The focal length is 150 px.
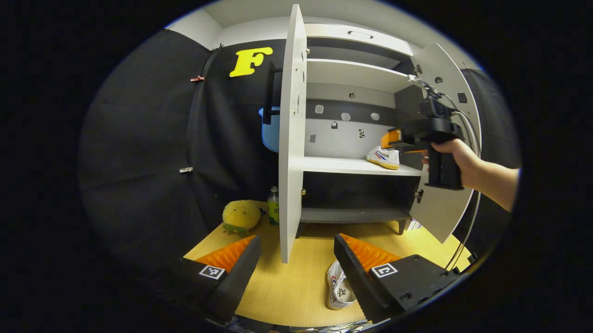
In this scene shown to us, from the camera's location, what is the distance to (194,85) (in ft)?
2.044

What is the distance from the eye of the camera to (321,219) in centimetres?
45.6

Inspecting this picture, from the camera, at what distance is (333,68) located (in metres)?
0.451

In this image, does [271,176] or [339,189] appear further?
[271,176]

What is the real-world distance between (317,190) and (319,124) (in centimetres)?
36.1

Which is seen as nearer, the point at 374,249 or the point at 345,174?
the point at 374,249

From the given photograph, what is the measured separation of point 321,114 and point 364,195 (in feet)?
1.585

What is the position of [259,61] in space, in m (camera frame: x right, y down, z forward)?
(-0.238, -0.787, 0.697)

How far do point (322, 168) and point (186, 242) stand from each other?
0.996m

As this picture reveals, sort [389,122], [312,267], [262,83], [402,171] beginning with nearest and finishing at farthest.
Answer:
1. [312,267]
2. [402,171]
3. [389,122]
4. [262,83]

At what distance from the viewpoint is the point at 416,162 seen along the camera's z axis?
1.454ft

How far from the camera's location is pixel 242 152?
2.682 feet

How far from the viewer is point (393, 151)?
429 mm

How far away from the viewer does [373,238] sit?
0.470 meters

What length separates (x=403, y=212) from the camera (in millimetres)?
443

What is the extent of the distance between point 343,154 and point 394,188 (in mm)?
321

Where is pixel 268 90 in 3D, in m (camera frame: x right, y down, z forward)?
(-0.146, -0.471, 0.681)

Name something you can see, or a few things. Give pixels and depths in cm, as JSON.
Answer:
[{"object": "yellow plush toy", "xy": [241, 216], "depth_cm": 50.6}, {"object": "small green bottle", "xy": [274, 206], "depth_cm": 60.6}]
